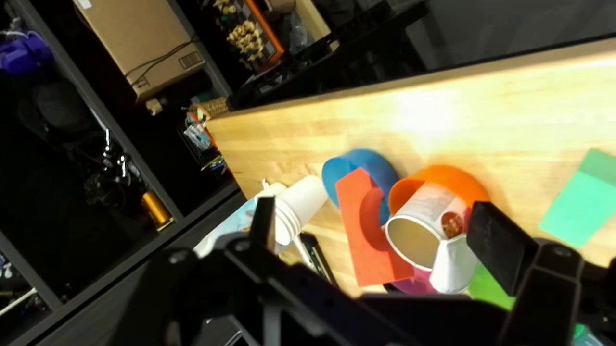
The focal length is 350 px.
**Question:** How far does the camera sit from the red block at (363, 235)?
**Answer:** Approx. 47.0 centimetres.

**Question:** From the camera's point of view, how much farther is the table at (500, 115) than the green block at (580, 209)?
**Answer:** Approx. 4.4 centimetres.

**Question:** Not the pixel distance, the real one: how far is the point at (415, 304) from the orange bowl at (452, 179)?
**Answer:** Approx. 33.0 centimetres.

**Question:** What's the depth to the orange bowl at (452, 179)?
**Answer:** Approx. 39.3 centimetres.

